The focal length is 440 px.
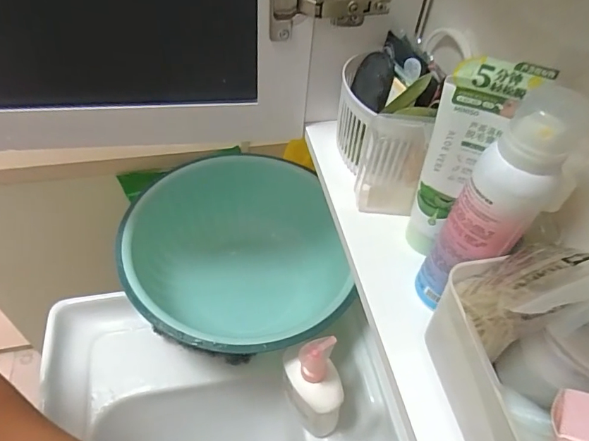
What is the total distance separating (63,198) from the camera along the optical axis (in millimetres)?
898

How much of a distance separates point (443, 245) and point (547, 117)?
0.109m

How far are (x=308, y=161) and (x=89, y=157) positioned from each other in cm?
43.7

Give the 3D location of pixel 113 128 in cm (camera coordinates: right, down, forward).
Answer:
(-18.7, -9.5, 44.7)

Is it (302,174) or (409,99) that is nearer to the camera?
(409,99)

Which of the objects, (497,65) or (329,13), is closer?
(497,65)

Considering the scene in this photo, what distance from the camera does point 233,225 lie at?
0.744 meters

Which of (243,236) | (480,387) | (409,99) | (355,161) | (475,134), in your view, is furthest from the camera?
(243,236)

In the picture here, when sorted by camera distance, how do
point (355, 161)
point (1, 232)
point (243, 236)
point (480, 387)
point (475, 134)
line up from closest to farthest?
point (480, 387), point (475, 134), point (355, 161), point (243, 236), point (1, 232)

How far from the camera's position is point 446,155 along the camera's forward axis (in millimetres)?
315

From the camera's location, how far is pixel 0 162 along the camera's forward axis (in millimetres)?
800

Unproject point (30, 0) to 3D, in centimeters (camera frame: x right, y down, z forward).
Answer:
(-18.0, -15.1, 29.4)

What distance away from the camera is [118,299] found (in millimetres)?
679

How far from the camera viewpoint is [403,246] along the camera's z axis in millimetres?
389

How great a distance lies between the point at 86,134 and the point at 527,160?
0.403m

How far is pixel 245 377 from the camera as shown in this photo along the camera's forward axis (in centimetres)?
65.4

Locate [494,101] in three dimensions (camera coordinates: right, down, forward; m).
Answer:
(0.128, -0.077, 0.283)

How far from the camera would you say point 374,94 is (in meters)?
0.416

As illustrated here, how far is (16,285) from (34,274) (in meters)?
0.053

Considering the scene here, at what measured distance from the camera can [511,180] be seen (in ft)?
0.803

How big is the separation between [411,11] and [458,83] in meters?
0.164

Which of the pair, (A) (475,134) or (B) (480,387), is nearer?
(B) (480,387)

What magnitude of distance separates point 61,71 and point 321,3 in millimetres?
234
